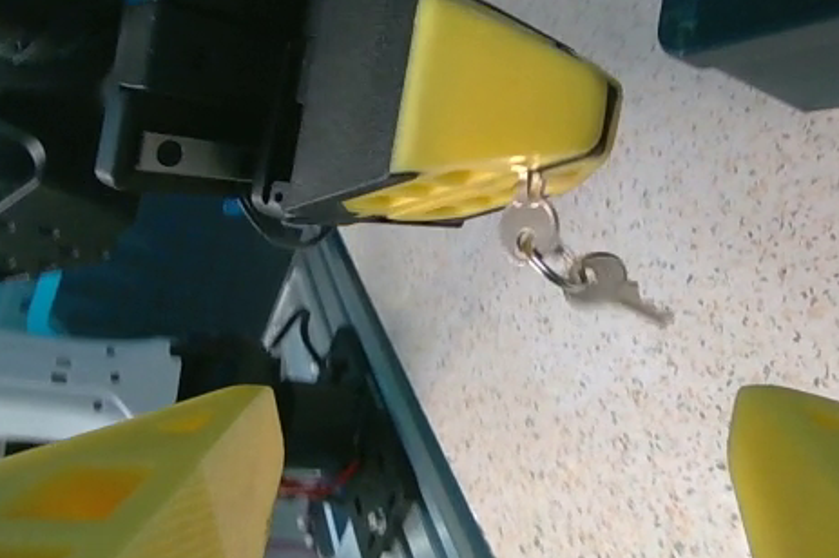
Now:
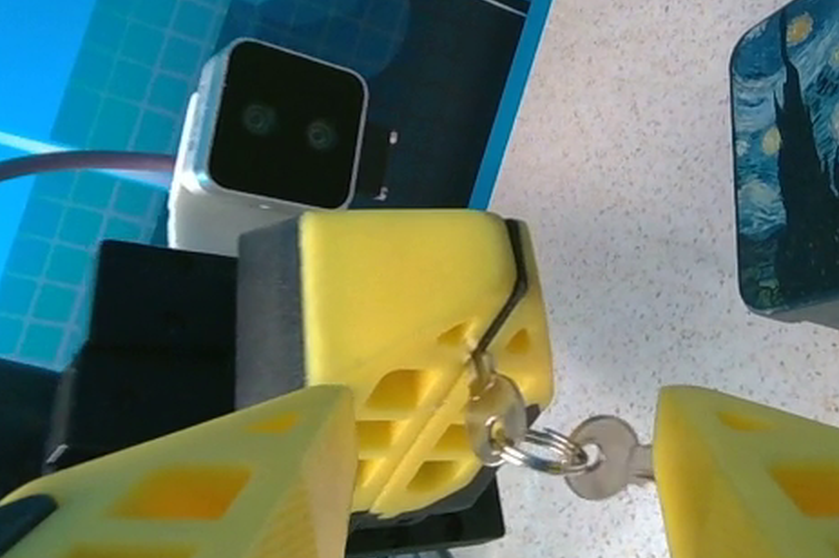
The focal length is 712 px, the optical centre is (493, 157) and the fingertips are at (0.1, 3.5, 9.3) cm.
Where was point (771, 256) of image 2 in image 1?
out of view
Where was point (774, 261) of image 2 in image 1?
[698, 2]
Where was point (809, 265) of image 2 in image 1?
[730, 5]
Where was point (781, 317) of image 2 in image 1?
[693, 61]
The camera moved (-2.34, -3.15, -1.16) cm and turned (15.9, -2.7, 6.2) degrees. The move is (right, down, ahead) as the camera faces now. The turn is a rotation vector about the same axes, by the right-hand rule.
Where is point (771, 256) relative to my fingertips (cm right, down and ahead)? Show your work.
Match in image 1: out of view, so can't triangulate
Estimated depth ≈ 26.3 cm
Right of the camera = (x - centre x) · depth / focal length = (771 - 493) · 26.3 / 712 = 10.3 cm
Down from the camera = (y - centre y) · depth / focal length = (256 - 157) · 26.3 / 712 = 3.7 cm
Offset = (right, down, depth) - fingertips = (10.3, 3.7, 26.3) - (0.1, 3.5, 9.3) = (10.2, 0.2, 17.0) cm
Would closing now pinch that exact spot? no
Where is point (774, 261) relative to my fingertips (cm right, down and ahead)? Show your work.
Match in image 1: (698, 2)
Lens distortion: small
Corrected for the turn = (698, 2) rotated by (-15.9, 2.7, -6.2) degrees = (722, 178)
Parallax in y = 178 - 261 = -83 px
Pixels from centre = 178 - 157 = 21 px
Depth = (focal length · move down - pixels from centre · move ahead) / parallax = (712 · (-3.15) - 21 · (-1.16)) / (-83) = (-2242.8 - (-24.36)) / (-83) = -2218.44 / (-83) = 26.7 cm
Right of the camera = (x - centre x) · depth / focal length = (774 - 493) · 26.7 / 712 = 10.5 cm
Down from the camera = (y - centre y) · depth / focal length = (261 - 157) · 26.7 / 712 = 3.9 cm
Offset = (right, down, depth) - fingertips = (10.5, 3.9, 26.7) - (0.1, 3.5, 9.3) = (10.4, 0.4, 17.4) cm
Would closing now pinch that exact spot? no
